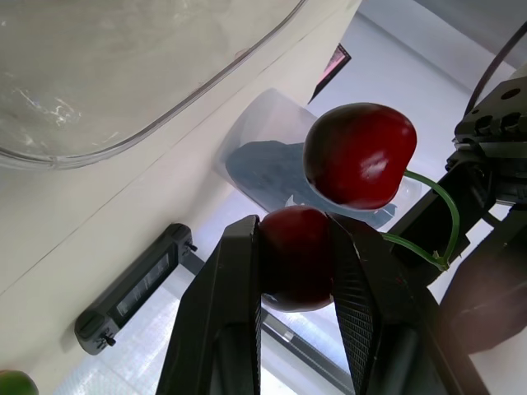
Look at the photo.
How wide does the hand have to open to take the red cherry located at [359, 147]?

30 mm.

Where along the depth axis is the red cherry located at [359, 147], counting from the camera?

87 mm.

